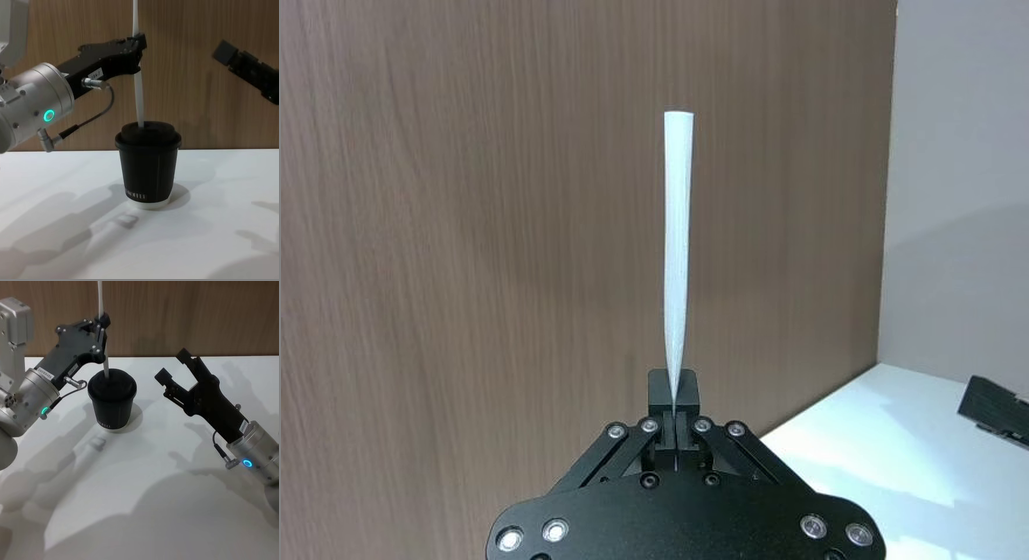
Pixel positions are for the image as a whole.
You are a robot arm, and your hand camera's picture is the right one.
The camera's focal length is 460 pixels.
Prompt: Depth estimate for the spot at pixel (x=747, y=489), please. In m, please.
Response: The depth is 0.103 metres.

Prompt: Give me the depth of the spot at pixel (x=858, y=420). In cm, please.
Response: The depth is 58.0 centimetres.

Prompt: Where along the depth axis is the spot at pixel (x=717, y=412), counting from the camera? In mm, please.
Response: It's roughly 468 millimetres from the lens.

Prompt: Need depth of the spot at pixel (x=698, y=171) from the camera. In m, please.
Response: The spot at pixel (x=698, y=171) sits about 0.389 metres away.

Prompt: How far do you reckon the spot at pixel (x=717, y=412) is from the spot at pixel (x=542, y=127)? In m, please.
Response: Just about 0.319 metres.

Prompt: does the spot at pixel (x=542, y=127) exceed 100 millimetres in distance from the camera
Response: yes

